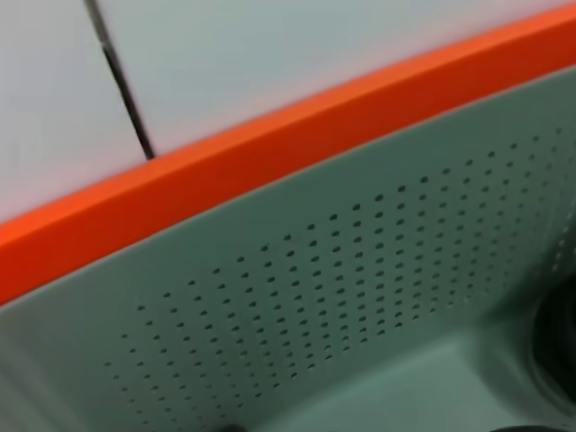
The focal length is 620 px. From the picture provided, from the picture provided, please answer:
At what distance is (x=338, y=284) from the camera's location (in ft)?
0.883

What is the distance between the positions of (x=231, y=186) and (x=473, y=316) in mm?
200

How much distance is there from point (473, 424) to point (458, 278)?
7.6 cm

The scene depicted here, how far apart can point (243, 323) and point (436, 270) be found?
0.098 meters

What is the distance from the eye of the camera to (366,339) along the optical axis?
317 mm

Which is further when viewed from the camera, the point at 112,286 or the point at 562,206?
the point at 562,206

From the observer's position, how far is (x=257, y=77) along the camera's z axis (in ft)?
0.627

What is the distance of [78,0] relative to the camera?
154 millimetres

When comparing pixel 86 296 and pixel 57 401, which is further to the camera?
pixel 57 401

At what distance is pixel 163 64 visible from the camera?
174mm

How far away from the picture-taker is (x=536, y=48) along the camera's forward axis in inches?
8.83

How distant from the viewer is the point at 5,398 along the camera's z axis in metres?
0.212

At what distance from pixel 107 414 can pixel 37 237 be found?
4.14 inches

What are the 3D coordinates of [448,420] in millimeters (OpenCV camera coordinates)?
(82, 105, 322)

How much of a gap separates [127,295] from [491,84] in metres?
0.147

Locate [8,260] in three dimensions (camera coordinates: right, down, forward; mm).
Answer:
(-81, 13, 181)

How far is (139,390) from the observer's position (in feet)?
0.831

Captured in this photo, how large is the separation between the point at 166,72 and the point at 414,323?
20.4 cm

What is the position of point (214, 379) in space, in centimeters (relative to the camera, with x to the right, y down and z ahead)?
(-3.2, 7.2, 27.3)

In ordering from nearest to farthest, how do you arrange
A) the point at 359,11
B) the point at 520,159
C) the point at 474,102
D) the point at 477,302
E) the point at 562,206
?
the point at 359,11, the point at 474,102, the point at 520,159, the point at 562,206, the point at 477,302

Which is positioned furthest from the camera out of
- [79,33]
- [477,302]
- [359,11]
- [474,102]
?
[477,302]

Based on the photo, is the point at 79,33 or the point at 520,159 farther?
the point at 520,159

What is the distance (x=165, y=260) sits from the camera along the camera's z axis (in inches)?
8.17
